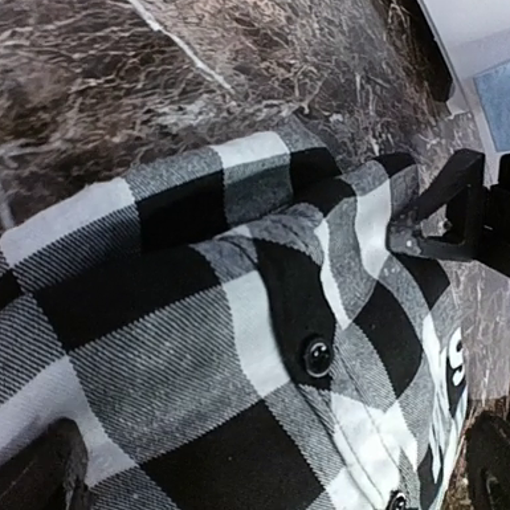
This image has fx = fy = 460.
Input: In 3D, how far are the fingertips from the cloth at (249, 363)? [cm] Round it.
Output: 3
